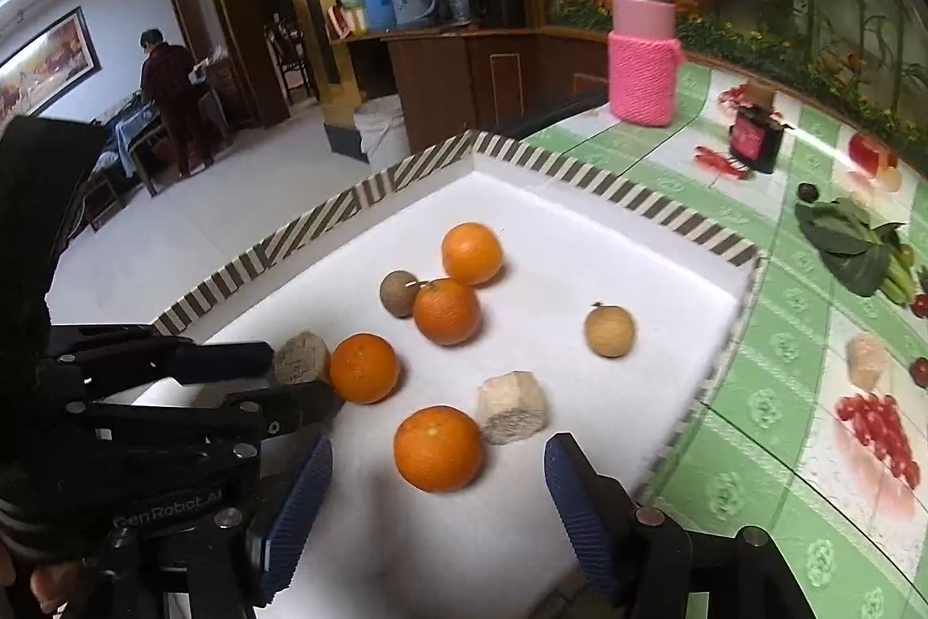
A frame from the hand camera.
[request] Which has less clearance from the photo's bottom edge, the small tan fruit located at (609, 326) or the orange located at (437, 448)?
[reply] The orange.
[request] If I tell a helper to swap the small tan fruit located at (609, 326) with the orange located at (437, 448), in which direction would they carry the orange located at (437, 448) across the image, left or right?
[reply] Right.
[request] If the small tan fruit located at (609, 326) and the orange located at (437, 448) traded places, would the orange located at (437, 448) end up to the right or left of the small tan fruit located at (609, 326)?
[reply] Right.
